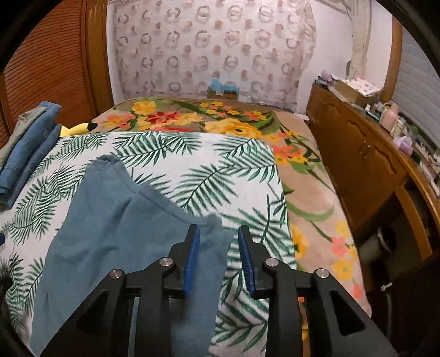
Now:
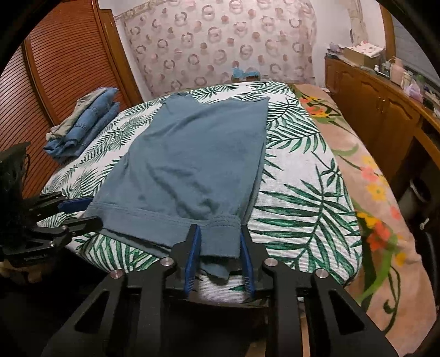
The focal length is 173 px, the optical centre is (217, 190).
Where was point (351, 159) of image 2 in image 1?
[323, 227]
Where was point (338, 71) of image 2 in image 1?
[324, 102]
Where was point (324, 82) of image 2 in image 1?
[306, 109]
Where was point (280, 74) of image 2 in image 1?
[260, 93]
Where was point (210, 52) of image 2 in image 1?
[192, 57]
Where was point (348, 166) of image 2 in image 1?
[318, 236]
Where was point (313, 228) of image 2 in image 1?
out of view
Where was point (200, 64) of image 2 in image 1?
[179, 68]
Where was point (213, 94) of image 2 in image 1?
[163, 154]
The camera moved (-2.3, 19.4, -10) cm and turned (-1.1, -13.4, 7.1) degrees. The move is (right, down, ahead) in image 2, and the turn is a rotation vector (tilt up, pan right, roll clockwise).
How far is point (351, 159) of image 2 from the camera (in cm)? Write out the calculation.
Same point in image 1: (323, 227)
Lens distortion: too large to triangulate
Depth ≈ 52.2 cm
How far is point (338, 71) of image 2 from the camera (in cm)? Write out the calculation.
Same point in image 1: (324, 102)
Lens distortion: too large to triangulate
Depth ≈ 113.6 cm
